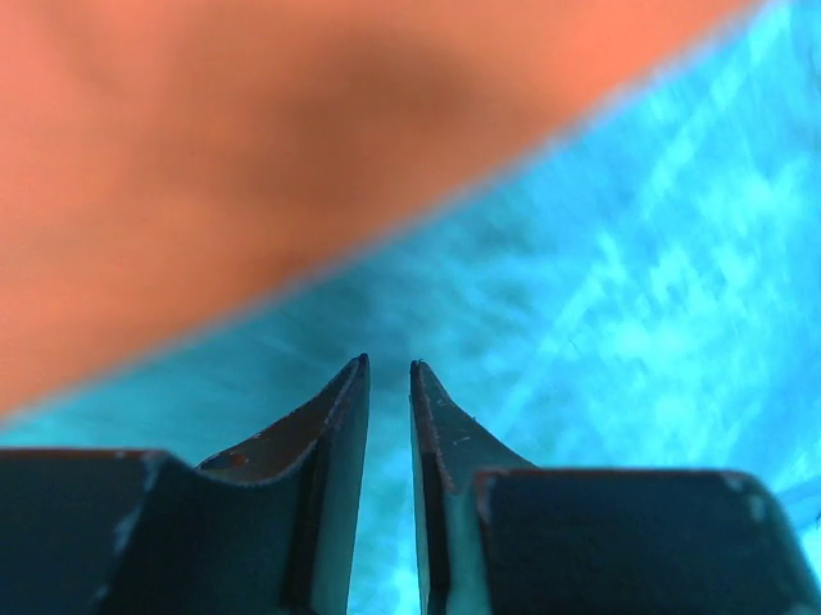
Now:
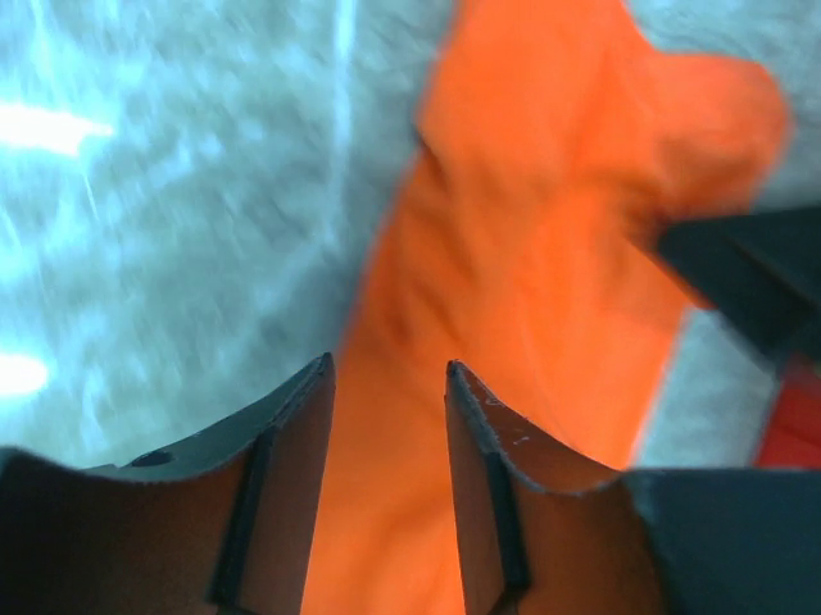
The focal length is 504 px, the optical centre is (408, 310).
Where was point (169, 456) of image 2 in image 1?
on the gripper
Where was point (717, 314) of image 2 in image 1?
moved
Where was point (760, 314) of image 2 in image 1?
moved
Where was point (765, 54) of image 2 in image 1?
out of view
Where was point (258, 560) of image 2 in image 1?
on the gripper
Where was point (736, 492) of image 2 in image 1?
on the gripper
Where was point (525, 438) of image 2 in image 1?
on the gripper
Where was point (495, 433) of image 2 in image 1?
on the gripper
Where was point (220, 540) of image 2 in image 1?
on the gripper
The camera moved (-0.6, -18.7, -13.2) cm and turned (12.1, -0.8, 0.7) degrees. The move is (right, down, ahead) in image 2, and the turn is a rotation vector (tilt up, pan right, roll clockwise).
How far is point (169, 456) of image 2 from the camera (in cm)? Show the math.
In image 1: it moves with the camera, so can't triangulate
Depth by eye: about 7.6 cm
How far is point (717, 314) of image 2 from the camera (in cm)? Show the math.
In image 1: it moved, so can't triangulate
Depth by eye: about 17.7 cm
